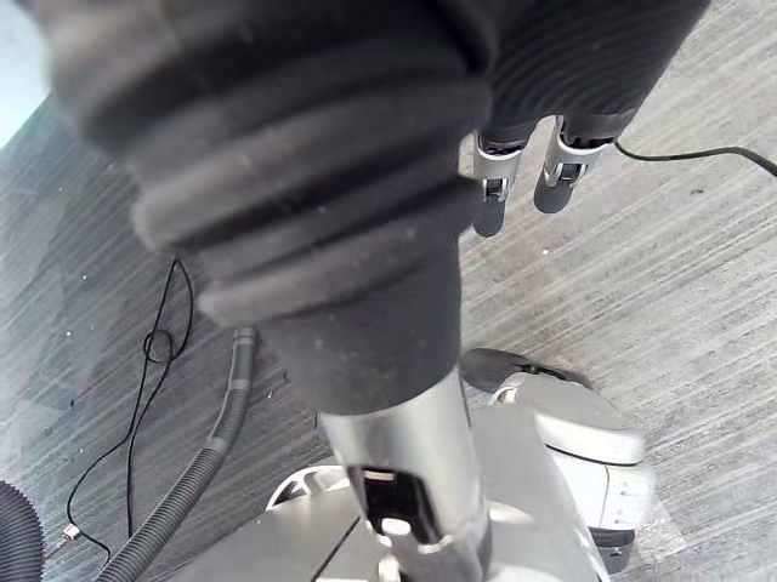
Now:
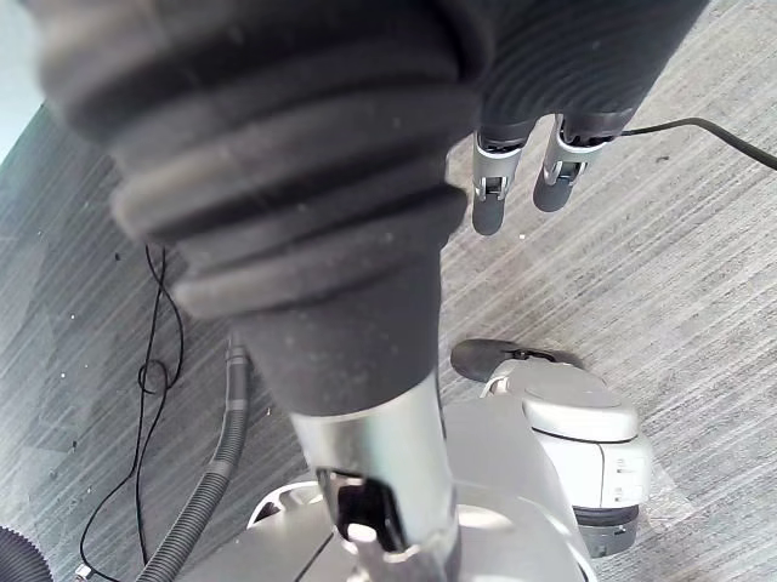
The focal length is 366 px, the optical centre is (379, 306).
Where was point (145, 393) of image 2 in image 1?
[148, 361]
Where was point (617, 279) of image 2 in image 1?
[636, 306]
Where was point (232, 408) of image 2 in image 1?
[234, 386]
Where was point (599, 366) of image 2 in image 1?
[607, 391]
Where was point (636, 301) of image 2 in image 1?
[654, 330]
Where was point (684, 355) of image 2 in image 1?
[694, 390]
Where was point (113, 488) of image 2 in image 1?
[106, 451]
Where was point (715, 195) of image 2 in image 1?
[746, 235]
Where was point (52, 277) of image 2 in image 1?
[69, 235]
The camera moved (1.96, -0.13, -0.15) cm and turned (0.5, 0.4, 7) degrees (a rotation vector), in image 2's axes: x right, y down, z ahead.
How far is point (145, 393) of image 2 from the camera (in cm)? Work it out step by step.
Match in image 1: (148, 361)
Lens distortion: small
Without the rotation = (148, 361) rotated by (-0.5, -0.4, -7) degrees = (153, 393)
Parallax in x = 153 - 145 = 8 px, too small to triangulate
Estimated depth ≈ 85.3 cm
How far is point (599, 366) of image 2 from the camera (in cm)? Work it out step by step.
Match in image 1: (607, 391)
Lens distortion: small
Without the rotation = (607, 391) rotated by (-0.5, -0.4, -7) degrees = (613, 366)
Parallax in x = 613 - 599 = 14 px
Pixels from centre = 613 - 379 = 234 px
Depth = (focal length × move right - pixels from centre × move ahead) / parallax = (366 × 1.96 - 234 × (-0.15)) / 14 = (717.36 - (-35.1)) / 14 = 752.46 / 14 = 53.7 cm
